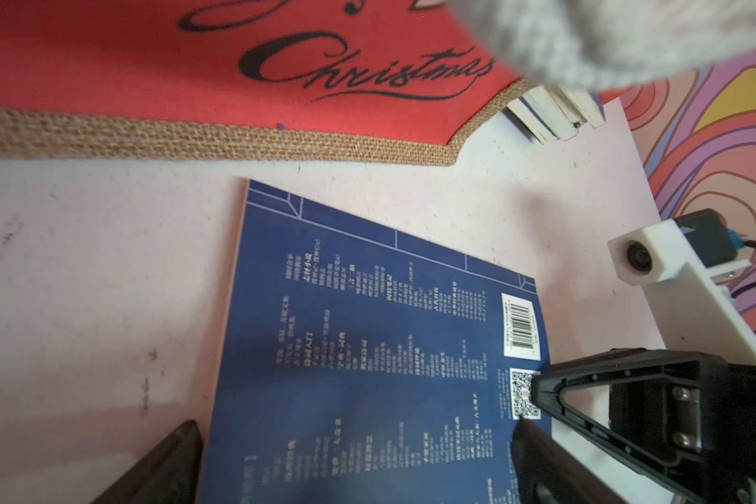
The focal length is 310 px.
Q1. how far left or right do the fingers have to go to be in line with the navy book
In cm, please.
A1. right 1.4

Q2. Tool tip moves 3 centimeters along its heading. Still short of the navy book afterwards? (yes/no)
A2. Yes

